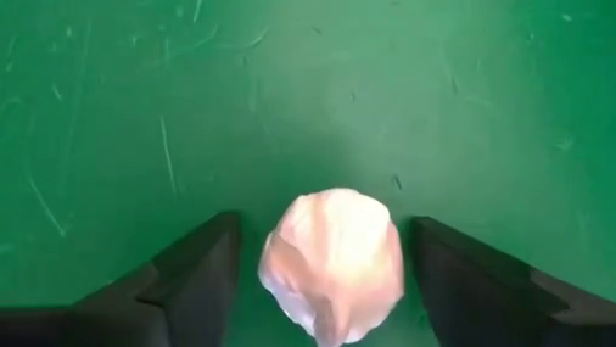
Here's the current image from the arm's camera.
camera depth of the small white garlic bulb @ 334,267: 8.3 cm
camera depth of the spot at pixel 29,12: 10.6 cm
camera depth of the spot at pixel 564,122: 10.8 cm
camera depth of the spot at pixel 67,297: 10.5 cm
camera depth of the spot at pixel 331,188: 10.7 cm
